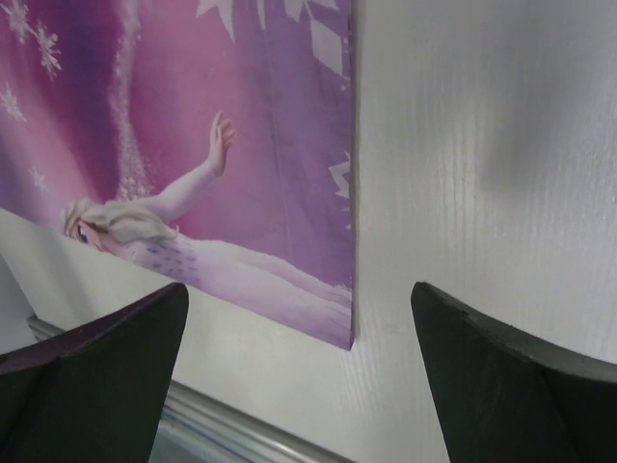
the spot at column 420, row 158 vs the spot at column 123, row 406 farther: the spot at column 420, row 158
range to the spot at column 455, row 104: 6.6 inches
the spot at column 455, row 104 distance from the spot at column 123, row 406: 6.6 inches
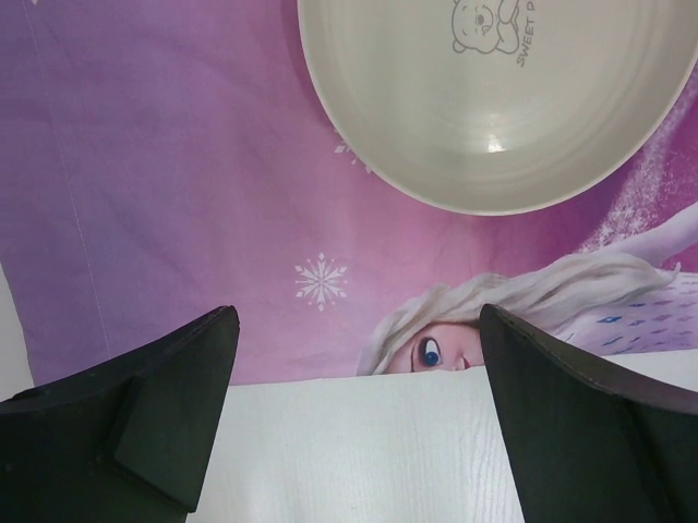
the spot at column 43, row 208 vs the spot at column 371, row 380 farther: the spot at column 371, row 380
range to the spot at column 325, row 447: 11.9 inches
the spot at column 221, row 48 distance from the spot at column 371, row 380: 8.5 inches
